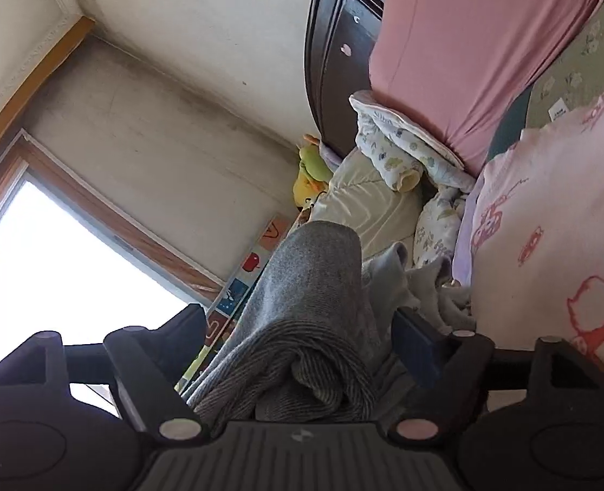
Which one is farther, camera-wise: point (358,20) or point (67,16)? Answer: point (67,16)
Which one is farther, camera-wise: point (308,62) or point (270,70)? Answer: point (270,70)
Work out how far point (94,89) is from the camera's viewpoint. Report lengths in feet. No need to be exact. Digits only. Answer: 6
